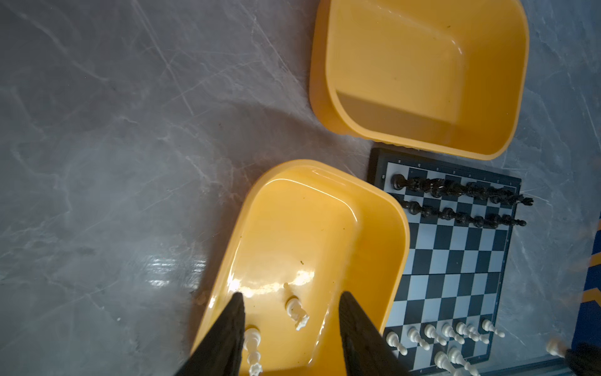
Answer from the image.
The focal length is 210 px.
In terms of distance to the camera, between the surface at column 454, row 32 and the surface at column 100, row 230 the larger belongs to the surface at column 454, row 32.
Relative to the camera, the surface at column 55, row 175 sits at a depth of 16.7 centimeters.
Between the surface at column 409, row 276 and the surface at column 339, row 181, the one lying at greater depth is the surface at column 409, row 276.
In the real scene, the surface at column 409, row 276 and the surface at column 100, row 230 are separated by 33.9 centimeters, point to point.
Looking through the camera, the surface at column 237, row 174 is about 21.1 centimeters away.
